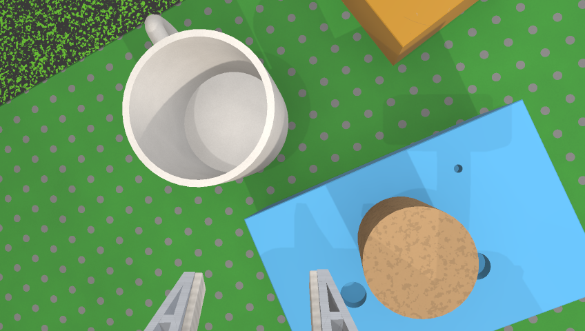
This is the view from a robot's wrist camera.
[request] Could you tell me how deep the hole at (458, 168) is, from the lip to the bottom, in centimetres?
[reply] 0.7
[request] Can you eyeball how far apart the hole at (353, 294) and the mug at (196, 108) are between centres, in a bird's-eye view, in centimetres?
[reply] 12.5
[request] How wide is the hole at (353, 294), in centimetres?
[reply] 1.3
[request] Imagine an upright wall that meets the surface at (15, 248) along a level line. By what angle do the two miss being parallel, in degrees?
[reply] 90
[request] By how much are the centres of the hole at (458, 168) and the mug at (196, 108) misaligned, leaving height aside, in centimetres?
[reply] 13.5
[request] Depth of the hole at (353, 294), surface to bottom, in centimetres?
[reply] 0.8
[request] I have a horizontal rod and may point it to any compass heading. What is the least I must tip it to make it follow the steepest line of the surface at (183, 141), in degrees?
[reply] 86
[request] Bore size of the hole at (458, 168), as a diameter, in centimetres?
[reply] 0.4
